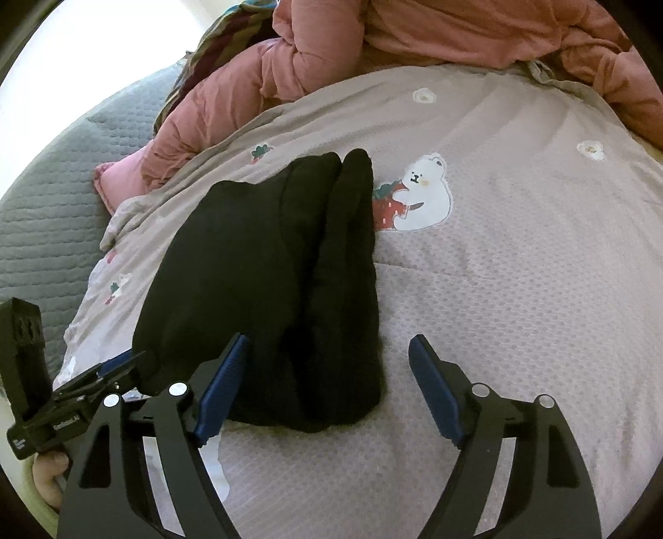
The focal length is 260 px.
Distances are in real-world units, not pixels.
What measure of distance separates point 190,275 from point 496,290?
0.665ft

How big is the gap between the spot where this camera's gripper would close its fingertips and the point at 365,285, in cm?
3.8

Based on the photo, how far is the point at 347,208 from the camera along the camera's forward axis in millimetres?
160

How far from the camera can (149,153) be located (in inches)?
19.12

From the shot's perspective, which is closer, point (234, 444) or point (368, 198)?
point (234, 444)

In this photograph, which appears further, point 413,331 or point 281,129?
point 281,129

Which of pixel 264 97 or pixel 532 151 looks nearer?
pixel 532 151

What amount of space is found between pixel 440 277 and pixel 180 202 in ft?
1.722

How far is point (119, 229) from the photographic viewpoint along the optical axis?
0.583 meters

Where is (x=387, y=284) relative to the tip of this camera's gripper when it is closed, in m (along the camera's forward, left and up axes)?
(0.036, -0.037, 0.029)

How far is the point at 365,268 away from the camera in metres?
0.153

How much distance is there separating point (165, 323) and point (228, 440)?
92 mm

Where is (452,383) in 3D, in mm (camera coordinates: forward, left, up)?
(74, -42, -38)

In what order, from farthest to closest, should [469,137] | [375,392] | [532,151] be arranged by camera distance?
[469,137] > [532,151] > [375,392]

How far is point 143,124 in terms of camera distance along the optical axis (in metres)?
0.810

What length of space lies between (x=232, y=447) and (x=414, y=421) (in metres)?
0.115

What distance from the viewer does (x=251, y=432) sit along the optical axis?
131 mm

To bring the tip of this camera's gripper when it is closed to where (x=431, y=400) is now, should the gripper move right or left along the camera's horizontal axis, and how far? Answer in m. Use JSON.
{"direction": "right", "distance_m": 0.037}

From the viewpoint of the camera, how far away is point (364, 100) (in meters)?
0.346

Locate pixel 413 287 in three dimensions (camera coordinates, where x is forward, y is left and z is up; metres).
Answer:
(0.155, -0.053, -0.009)

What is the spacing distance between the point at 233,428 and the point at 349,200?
17.1 centimetres

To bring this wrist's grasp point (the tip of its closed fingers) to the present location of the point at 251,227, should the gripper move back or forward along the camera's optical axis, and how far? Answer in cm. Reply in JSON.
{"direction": "forward", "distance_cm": 3.7}

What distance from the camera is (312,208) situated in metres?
0.160

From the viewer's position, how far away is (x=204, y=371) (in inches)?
3.12

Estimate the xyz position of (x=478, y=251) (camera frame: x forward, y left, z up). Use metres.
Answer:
(0.146, -0.097, 0.014)

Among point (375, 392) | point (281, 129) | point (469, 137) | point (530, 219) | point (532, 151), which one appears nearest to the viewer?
point (375, 392)

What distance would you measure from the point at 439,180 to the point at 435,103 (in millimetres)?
171
